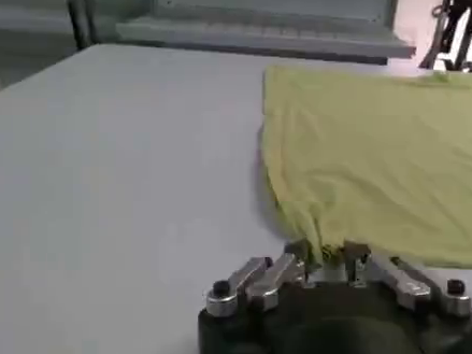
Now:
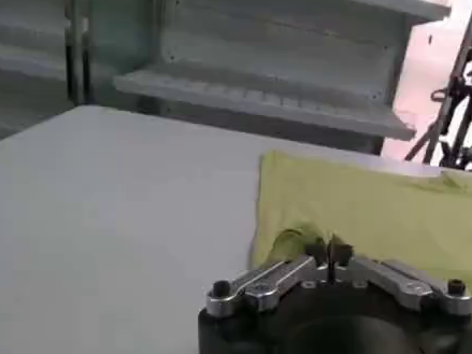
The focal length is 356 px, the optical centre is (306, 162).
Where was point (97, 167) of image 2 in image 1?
[123, 87]
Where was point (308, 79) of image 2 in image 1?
[305, 9]
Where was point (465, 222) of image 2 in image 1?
[452, 106]
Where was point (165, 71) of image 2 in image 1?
[164, 16]
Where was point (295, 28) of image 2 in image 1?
out of view
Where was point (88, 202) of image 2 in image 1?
[123, 110]
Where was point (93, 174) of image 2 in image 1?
[121, 92]
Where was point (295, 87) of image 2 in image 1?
[293, 19]
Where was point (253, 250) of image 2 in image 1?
[264, 132]
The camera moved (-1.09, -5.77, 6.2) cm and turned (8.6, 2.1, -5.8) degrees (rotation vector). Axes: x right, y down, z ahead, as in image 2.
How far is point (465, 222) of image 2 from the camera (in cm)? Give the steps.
Same point in image 1: (452, 106)
Lens distortion: small
Without the rotation = (452, 106) rotated by (-8.6, -2.1, 5.8) degrees = (438, 174)
Shift in y = 174 − 222 = -48 px
Pixels from centre = 174 − 162 = 12 px
Depth = (focal length × move down − pixels from centre × move ahead) ÷ shift = (356 × (-5.77) − 12 × 6.2) ÷ (-48) = (-2054.12 − 74.4) ÷ (-48) = -2128.52 ÷ (-48) = 44.3 cm
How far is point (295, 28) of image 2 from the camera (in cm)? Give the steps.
Same point in image 1: out of view, so can't triangulate
Depth by eye ≈ 131.4 cm
